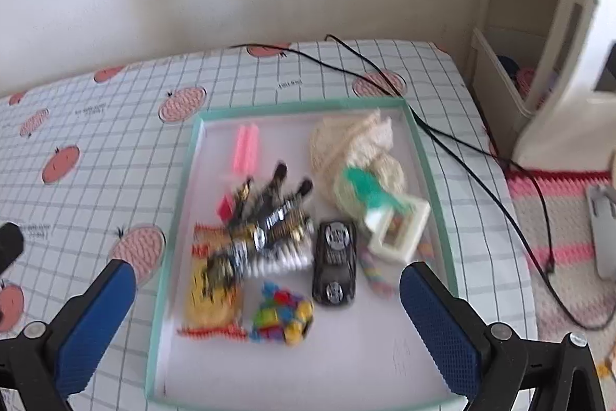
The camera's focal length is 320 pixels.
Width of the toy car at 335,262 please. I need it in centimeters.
Best guess: 3.3 centimeters.
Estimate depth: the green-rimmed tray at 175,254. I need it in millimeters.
Approximately 281 millimeters.
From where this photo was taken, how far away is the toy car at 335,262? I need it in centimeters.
About 22.6 centimeters from the camera.
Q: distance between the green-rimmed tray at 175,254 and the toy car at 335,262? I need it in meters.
Estimated: 0.145 meters.
